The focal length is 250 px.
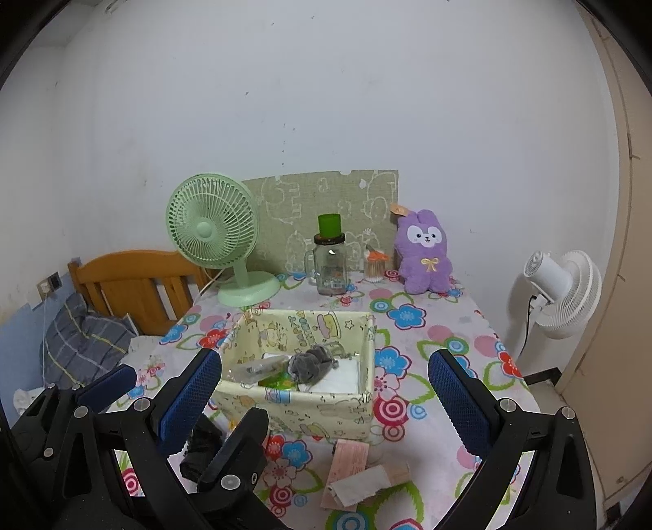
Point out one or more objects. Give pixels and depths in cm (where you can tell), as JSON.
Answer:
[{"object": "bed", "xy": [135, 281], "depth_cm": 77.3}, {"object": "grey scrunched cloth", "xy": [310, 363], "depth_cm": 30.1}, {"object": "clear plastic packet", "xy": [257, 369]}, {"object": "yellow cartoon-print fabric basket", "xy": [302, 408], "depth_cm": 23.9}, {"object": "pink packet", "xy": [351, 453], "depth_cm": 24.1}, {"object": "paper-wrapped block", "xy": [363, 485], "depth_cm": 18.8}]

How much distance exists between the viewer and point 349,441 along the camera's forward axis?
0.845 ft

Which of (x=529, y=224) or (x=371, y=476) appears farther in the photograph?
(x=529, y=224)

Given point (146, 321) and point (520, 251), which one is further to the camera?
point (146, 321)

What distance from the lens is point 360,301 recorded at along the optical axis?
1.839 feet

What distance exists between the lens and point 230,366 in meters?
0.30

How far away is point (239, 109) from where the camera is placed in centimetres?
53.9

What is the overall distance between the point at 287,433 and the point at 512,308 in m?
0.87

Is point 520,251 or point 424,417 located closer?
point 424,417

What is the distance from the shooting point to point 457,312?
1.586 ft

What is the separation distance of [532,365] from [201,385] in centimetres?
139.8

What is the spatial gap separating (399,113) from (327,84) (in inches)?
7.94

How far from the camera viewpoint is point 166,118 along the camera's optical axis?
1.776ft

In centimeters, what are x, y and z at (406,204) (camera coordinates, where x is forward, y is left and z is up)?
(62.7, -22.0, 20.1)

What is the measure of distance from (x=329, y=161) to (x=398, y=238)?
0.867 feet

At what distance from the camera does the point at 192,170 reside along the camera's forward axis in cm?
61.9

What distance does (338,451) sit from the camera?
0.24m

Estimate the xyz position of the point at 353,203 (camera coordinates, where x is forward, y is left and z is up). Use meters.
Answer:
(0.641, -0.078, 0.200)
